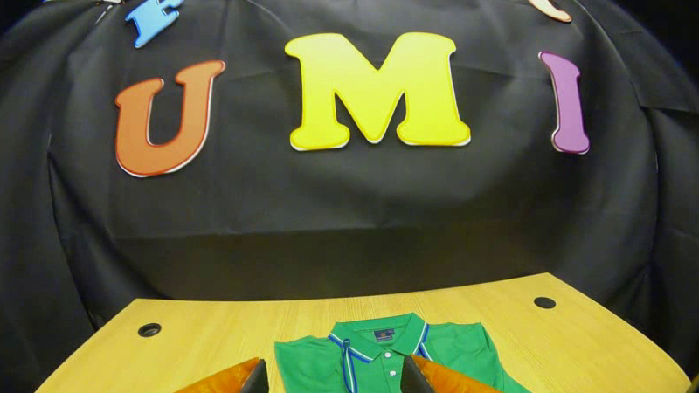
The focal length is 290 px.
pixel x=542, y=371 depth (from camera) ... 0.24 m
depth at pixel x=224, y=122 ... 0.50 m
pixel x=264, y=224 depth estimate ... 0.51 m
spatial distance pixel x=547, y=322 to pixel x=103, y=264 ... 1.00 m
spatial distance pixel x=261, y=303 to pixel x=404, y=216 ... 0.35 m
